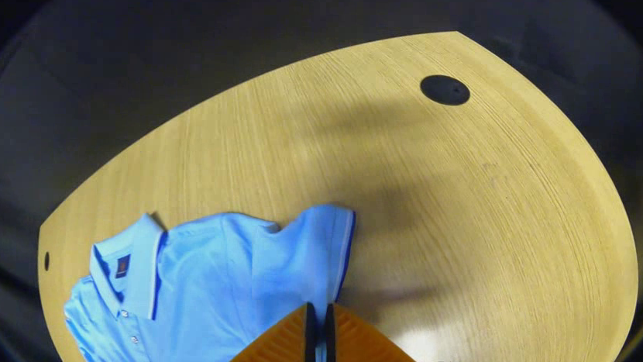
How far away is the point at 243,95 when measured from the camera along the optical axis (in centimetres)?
27.1

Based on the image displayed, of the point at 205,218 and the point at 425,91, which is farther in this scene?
the point at 425,91

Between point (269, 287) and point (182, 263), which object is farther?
point (182, 263)

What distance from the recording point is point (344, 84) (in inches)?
9.65

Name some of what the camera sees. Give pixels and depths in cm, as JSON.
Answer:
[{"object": "sleeve", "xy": [321, 249], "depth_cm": 15.7}, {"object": "small dark tag", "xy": [122, 265], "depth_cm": 19.6}]

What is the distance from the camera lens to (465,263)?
0.468 ft

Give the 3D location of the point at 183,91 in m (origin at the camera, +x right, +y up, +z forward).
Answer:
(-0.168, 0.129, 0.254)

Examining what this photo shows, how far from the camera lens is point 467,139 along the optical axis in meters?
0.187

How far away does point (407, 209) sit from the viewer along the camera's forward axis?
17.2 centimetres

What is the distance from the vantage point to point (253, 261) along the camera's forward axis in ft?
0.555

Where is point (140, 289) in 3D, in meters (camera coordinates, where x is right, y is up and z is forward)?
(-0.180, -0.118, 0.174)

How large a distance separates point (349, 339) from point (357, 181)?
129 mm

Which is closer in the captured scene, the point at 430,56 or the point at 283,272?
the point at 283,272

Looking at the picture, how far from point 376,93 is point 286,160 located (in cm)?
11.9

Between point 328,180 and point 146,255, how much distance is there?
19.6 cm

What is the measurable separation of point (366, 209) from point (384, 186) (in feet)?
0.083

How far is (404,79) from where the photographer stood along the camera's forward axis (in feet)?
0.768

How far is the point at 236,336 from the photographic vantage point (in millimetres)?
146
